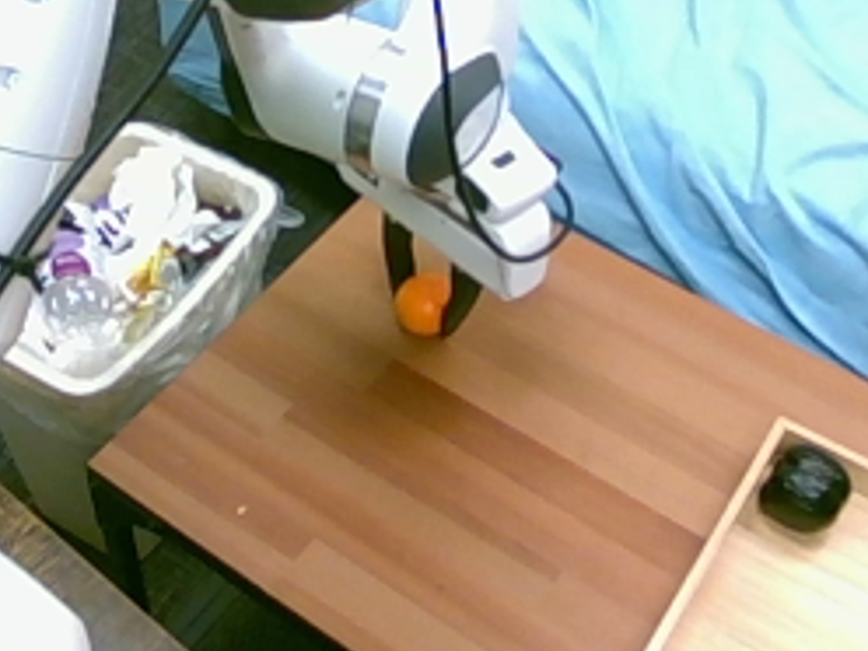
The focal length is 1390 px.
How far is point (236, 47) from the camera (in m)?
0.879
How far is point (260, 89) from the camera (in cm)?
91.8
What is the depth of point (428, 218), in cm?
108.1
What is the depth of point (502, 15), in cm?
93.8
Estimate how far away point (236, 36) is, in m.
0.863
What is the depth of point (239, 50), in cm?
88.1
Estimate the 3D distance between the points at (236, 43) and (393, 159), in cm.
12.7
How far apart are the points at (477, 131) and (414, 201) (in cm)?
17.6
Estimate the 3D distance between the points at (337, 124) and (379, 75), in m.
0.043
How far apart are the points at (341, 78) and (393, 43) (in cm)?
4.2
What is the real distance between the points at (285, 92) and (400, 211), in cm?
22.4
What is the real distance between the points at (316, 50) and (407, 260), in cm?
29.2
